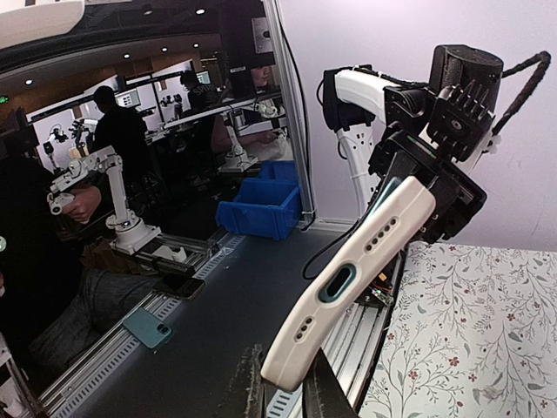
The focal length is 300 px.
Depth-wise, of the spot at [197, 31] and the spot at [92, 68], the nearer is the spot at [92, 68].
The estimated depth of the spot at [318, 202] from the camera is 87.6 centimetres.
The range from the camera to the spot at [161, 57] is 399.4 centimetres.
